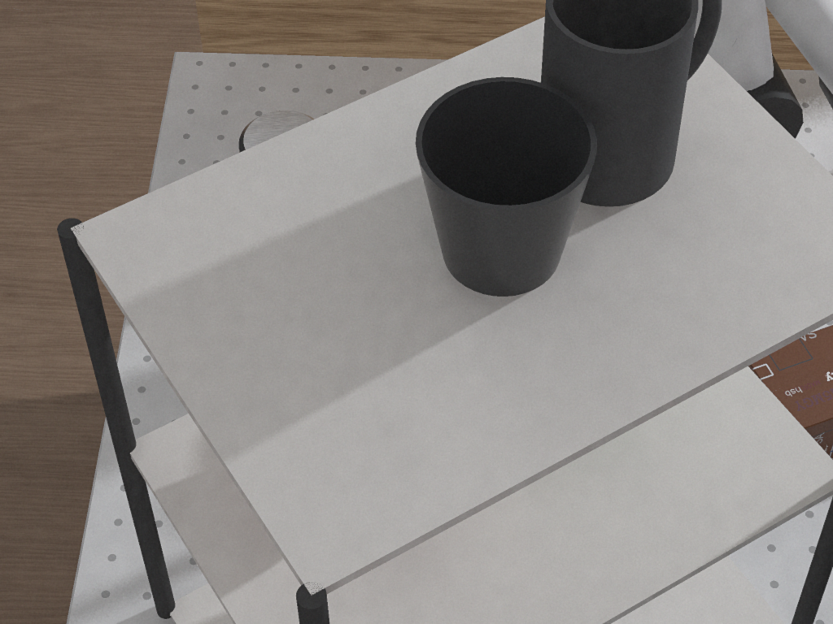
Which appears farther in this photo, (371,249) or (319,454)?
(371,249)

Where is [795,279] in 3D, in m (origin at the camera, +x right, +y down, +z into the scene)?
(0.188, -0.016, 0.895)

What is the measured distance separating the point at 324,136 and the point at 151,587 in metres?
0.395

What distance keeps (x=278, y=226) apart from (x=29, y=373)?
4.653ft

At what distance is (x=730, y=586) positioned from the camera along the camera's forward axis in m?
1.243

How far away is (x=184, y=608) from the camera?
1237mm

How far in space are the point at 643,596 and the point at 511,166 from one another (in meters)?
0.269

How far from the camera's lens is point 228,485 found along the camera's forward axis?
106.1 cm

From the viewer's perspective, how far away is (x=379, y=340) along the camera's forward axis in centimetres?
87.4

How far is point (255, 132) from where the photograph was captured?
53.17 inches

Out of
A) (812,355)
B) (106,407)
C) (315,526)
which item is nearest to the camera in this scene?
(315,526)

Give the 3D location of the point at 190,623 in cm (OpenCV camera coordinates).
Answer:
(-15.4, 21.3, 123.0)

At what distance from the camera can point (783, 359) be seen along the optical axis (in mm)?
1287

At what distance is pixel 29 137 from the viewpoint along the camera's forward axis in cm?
251.6

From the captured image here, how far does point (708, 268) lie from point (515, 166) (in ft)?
0.359

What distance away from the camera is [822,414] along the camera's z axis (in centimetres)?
125.7

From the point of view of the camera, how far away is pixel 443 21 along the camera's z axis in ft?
5.719

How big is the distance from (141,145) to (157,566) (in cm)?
139.6

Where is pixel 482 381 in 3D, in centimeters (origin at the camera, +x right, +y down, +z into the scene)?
(3.2, 3.3, 85.9)

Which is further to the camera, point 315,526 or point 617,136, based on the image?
point 617,136

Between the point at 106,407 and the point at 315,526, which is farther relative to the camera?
the point at 106,407

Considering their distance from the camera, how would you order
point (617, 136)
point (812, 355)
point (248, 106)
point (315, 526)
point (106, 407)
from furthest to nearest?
point (248, 106) > point (812, 355) > point (106, 407) > point (617, 136) > point (315, 526)

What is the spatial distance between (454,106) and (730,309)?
0.551ft
